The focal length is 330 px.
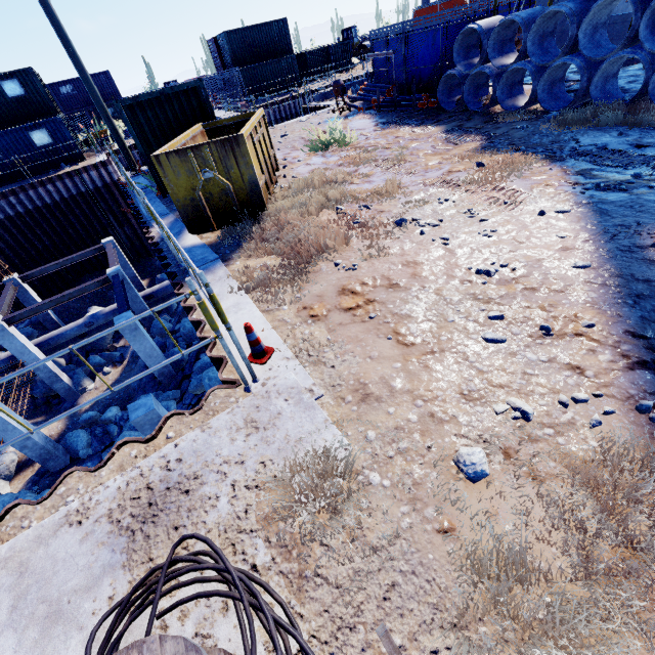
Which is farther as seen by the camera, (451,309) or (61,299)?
(61,299)

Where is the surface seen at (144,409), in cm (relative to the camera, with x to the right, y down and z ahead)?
(-450, 203, 806)

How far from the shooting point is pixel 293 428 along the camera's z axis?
3041 millimetres

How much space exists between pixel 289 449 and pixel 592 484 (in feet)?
7.24

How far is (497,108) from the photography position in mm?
10539

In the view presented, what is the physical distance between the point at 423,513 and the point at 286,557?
0.99 m

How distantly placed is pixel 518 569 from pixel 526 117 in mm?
11322

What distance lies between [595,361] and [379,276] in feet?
8.51

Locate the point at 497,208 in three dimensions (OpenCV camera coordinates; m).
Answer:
(2.96, -2.07, 5.69)

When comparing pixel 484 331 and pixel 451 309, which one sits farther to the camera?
pixel 451 309

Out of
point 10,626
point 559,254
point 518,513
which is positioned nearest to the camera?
point 518,513

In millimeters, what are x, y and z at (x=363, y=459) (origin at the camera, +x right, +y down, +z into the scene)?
(296, 1072, 2670)

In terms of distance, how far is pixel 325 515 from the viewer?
2.41m

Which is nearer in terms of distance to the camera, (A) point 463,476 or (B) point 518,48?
(A) point 463,476

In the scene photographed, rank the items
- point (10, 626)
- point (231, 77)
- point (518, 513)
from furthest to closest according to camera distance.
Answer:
point (231, 77)
point (10, 626)
point (518, 513)

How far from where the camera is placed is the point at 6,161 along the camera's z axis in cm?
1844

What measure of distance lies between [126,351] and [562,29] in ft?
77.7

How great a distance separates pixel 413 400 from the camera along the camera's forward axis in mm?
2967

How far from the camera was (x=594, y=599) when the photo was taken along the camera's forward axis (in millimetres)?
1741

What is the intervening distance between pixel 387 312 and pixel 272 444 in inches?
80.9

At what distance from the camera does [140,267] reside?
24047mm

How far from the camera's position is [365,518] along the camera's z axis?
2326 millimetres

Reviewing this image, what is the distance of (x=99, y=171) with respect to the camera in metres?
20.6
